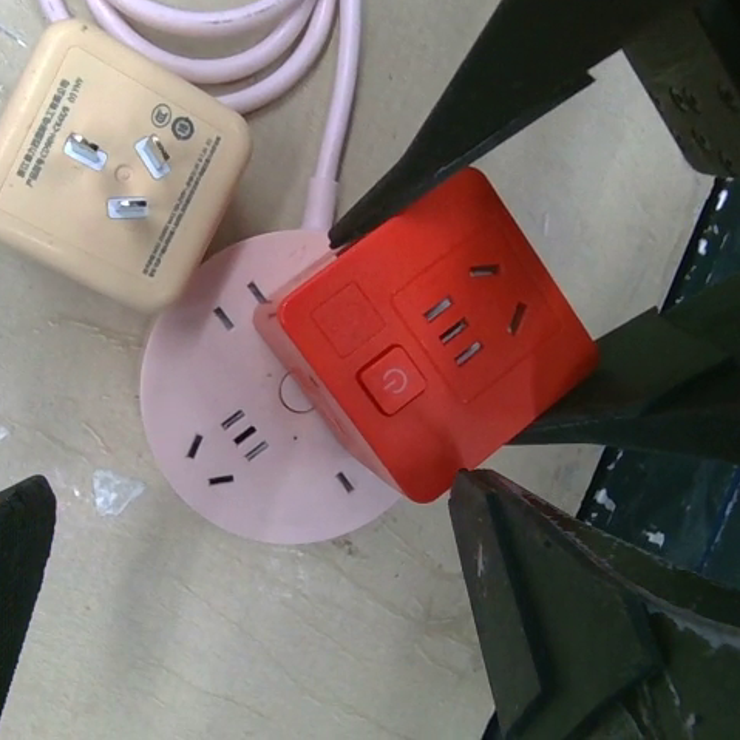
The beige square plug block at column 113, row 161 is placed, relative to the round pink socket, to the left in this shot.
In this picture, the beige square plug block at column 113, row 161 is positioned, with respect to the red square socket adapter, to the left.
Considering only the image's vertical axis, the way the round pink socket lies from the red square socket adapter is down.
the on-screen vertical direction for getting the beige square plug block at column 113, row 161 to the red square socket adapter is down
